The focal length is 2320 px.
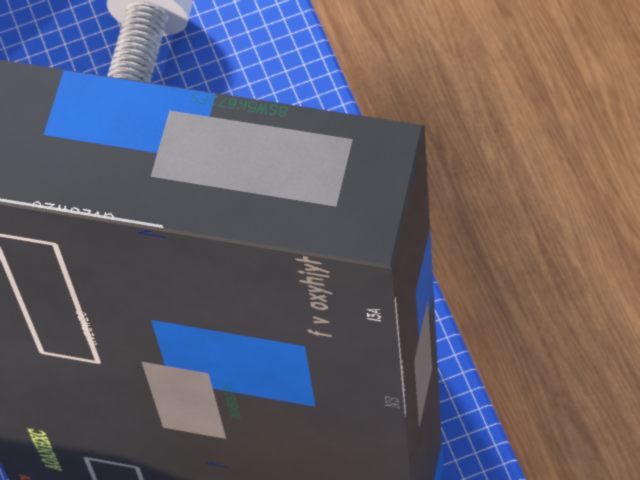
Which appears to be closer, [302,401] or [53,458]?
[302,401]

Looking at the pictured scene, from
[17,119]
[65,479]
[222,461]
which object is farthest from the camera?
[65,479]

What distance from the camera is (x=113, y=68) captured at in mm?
1042

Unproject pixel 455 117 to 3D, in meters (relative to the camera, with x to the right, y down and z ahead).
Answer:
(0.111, -0.100, 1.891)

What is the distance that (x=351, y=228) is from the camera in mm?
700

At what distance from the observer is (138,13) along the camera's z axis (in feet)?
3.46

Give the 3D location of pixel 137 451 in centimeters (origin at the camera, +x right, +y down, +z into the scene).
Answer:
(-6.9, 8.0, 88.1)

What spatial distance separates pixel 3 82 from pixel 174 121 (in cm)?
5.7

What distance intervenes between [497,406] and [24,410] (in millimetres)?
938

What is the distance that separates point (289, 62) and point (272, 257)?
374 mm

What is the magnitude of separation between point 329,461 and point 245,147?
0.566 ft

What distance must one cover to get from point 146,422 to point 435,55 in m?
1.10

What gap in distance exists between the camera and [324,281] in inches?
27.99

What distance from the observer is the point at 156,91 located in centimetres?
72.7

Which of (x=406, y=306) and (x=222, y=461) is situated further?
(x=222, y=461)

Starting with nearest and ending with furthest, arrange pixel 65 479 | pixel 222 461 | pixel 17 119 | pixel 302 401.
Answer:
pixel 17 119 → pixel 302 401 → pixel 222 461 → pixel 65 479

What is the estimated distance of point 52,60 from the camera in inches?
42.41

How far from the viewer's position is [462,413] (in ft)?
3.22

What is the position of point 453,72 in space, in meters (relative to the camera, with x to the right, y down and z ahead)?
(0.110, -0.138, 1.911)

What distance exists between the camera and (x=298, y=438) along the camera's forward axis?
0.83 m

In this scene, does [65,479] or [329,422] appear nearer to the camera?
[329,422]

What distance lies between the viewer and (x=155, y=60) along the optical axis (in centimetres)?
105.6
